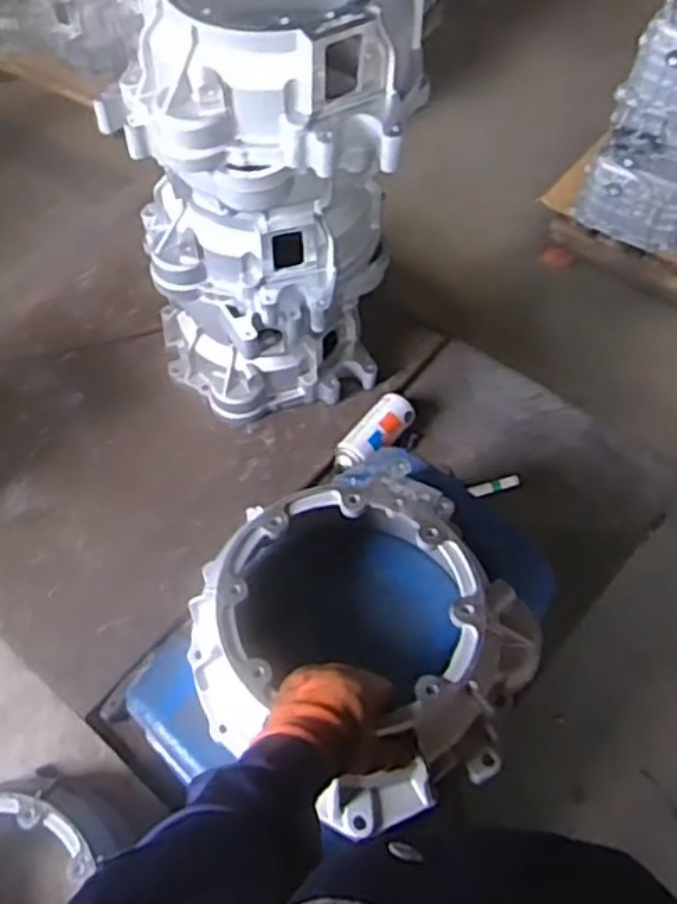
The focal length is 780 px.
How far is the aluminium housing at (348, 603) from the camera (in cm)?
76.7
